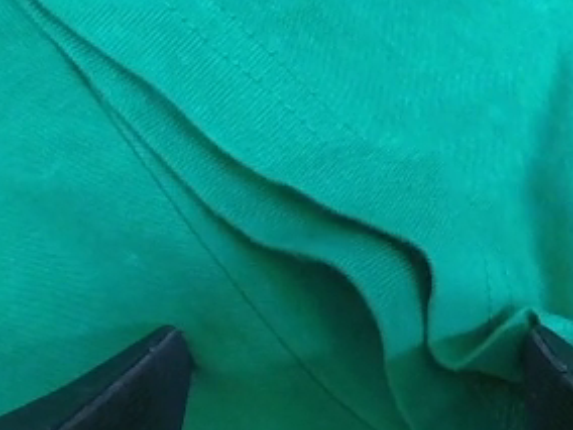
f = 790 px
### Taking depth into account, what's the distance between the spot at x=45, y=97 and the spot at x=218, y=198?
3.4 cm

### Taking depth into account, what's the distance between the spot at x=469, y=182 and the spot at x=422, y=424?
4.9 cm

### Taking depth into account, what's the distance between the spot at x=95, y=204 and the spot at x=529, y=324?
8.3 cm

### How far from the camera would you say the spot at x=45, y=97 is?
14.2 cm

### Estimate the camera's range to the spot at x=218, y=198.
14.5 cm

